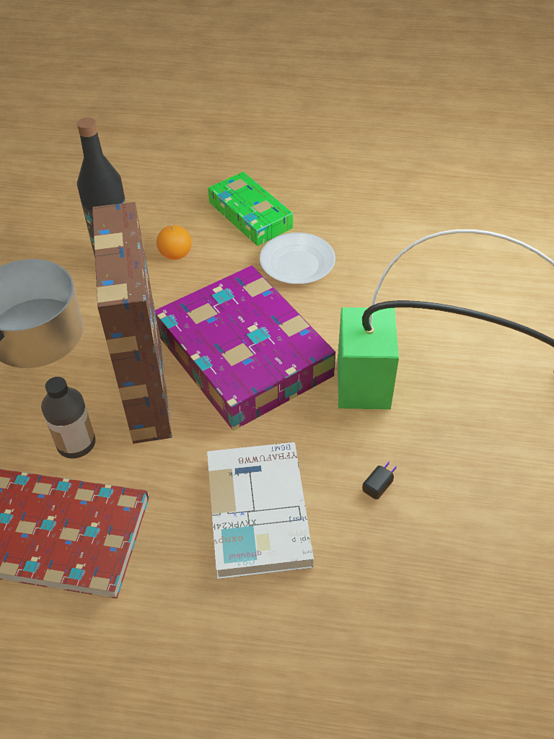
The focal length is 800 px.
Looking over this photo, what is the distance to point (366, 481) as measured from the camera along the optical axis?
1179 millimetres

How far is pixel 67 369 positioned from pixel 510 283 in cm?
80.7

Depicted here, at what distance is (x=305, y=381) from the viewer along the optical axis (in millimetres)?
1297

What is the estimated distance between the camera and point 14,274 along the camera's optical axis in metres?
1.41

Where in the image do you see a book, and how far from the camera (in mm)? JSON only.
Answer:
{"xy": [258, 511], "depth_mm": 1146}

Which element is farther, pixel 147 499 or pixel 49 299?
pixel 49 299

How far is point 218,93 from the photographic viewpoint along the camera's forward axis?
1.90 meters

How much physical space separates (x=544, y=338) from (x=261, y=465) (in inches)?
18.54

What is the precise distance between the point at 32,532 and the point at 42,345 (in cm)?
33.3

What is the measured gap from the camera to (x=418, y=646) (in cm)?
104.6

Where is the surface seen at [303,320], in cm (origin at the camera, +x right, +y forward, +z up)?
(4.4, 133.4, 8.1)

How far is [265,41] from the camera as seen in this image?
2.05 metres

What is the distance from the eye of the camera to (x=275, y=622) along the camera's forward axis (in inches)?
42.07

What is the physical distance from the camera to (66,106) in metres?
1.87

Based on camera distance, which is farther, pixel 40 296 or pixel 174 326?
pixel 40 296

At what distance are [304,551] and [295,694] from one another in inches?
7.28

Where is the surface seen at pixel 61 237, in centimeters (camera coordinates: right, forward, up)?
(-42.1, 157.3, 25.8)

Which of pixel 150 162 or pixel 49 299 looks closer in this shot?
pixel 49 299
